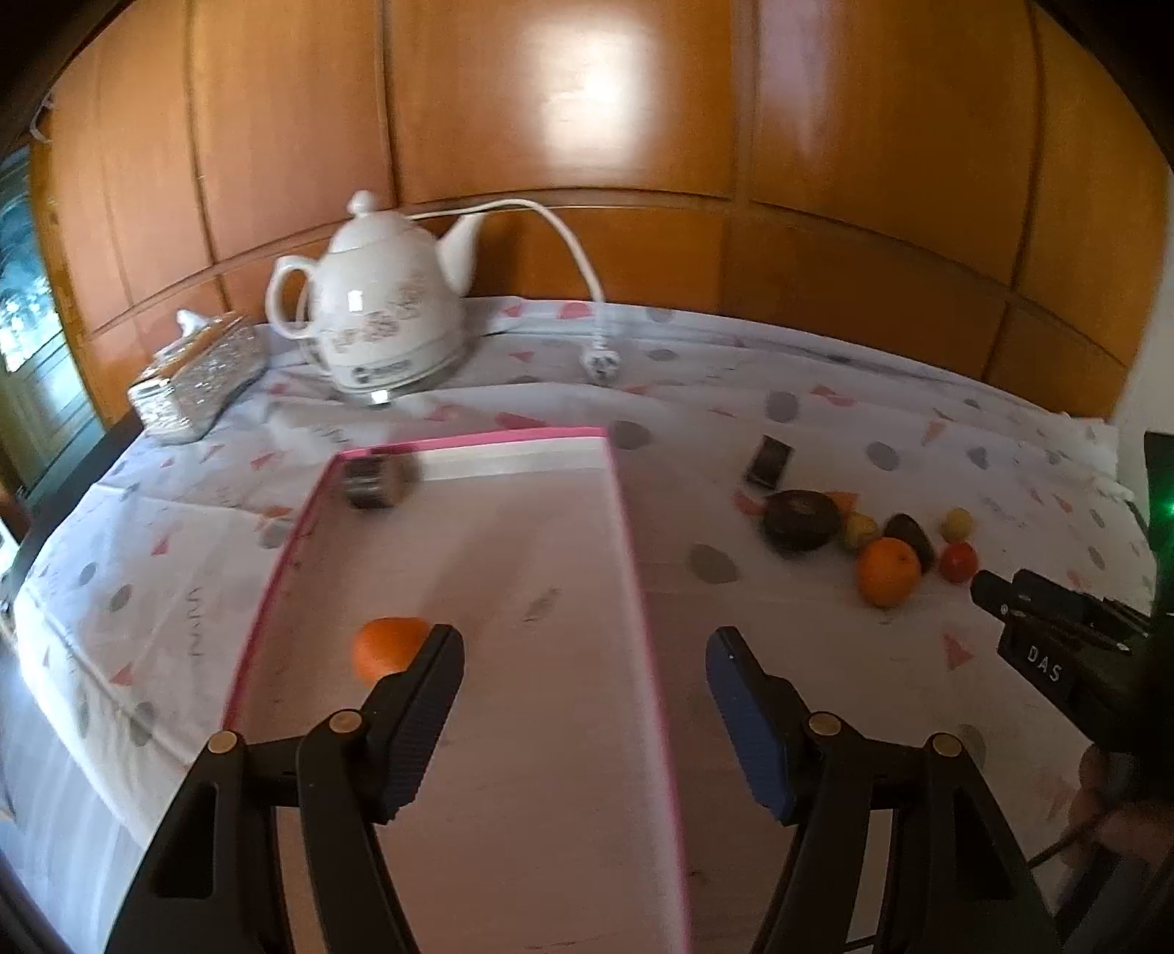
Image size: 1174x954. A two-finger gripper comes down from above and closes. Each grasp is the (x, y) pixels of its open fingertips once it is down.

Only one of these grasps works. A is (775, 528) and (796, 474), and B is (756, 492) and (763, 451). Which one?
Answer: B

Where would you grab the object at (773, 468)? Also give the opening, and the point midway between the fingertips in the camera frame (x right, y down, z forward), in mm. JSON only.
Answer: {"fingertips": [[735, 462], [798, 483]], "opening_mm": 45, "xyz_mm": [122, -26, 282]}

